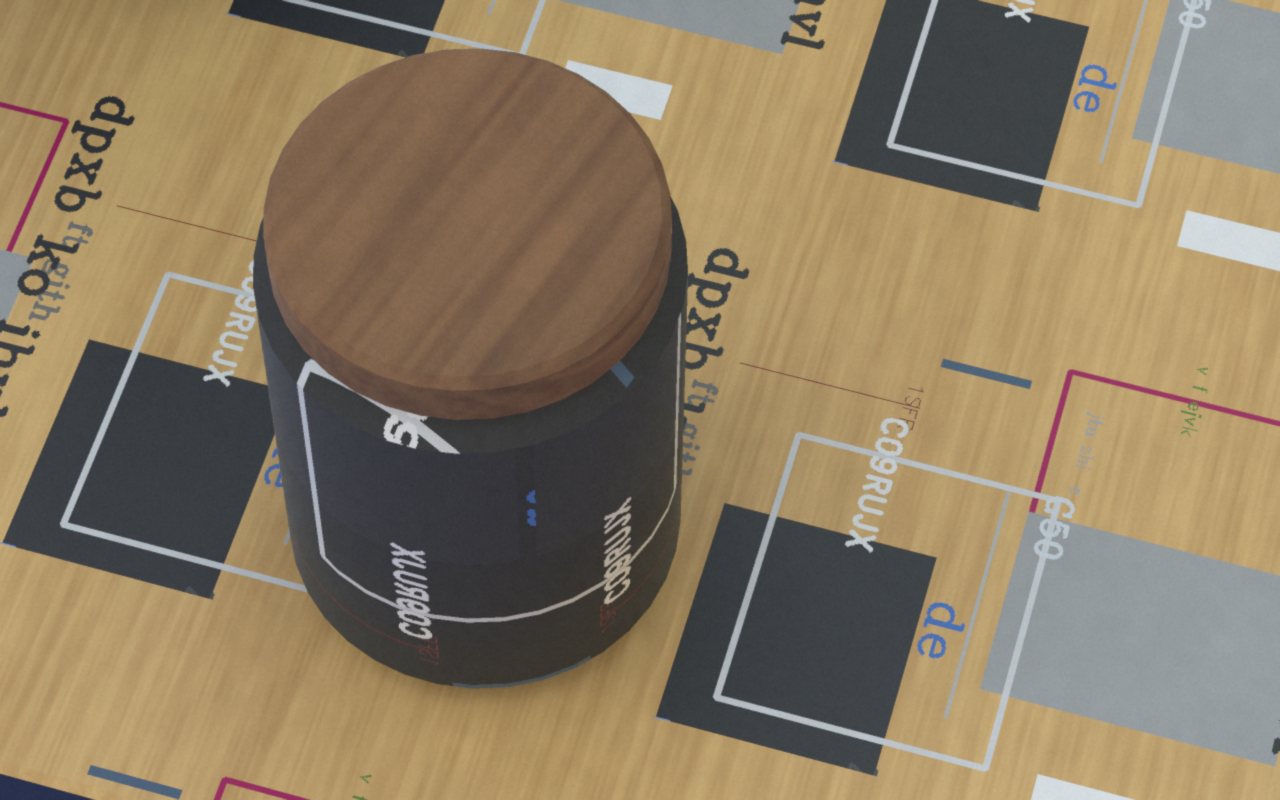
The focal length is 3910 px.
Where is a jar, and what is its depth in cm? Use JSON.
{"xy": [475, 364], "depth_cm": 74.5}
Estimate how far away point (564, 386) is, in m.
0.753
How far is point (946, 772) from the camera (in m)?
0.844
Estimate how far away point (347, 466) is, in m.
0.778
